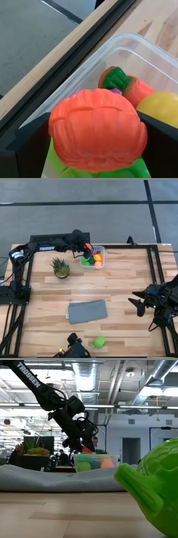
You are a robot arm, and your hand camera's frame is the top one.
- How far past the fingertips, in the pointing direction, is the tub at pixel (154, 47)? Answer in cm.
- 7.4cm
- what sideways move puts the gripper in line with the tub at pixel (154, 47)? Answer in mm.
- right by 70mm
